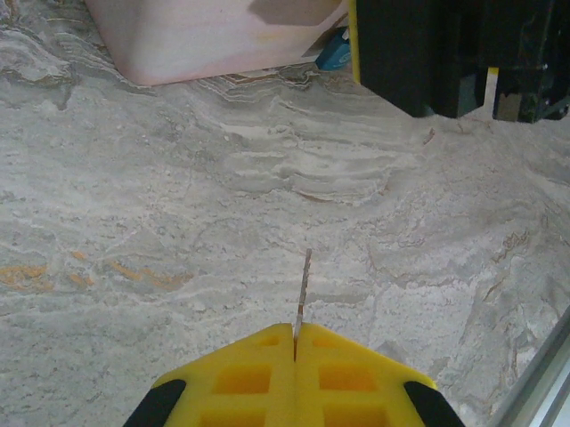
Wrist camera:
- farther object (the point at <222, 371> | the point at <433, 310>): The point at <433, 310>
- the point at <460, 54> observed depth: 12.0 cm
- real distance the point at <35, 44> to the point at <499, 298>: 33.2 cm
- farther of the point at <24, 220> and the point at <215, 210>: The point at <215, 210>
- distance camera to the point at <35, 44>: 14.6 cm
